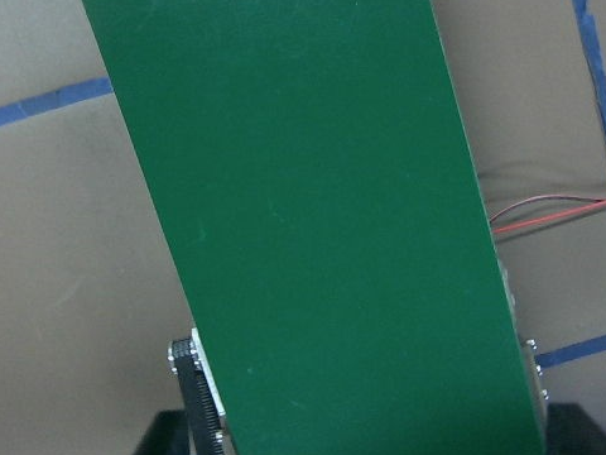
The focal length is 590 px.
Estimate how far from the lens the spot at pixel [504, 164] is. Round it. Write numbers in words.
thirty-two centimetres
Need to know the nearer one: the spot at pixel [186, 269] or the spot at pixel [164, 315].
the spot at pixel [186, 269]
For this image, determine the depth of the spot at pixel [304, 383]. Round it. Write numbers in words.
twenty-seven centimetres
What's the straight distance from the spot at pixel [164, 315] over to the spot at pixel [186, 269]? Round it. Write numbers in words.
nine centimetres
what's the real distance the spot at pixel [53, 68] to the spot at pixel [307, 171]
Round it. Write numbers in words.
sixteen centimetres
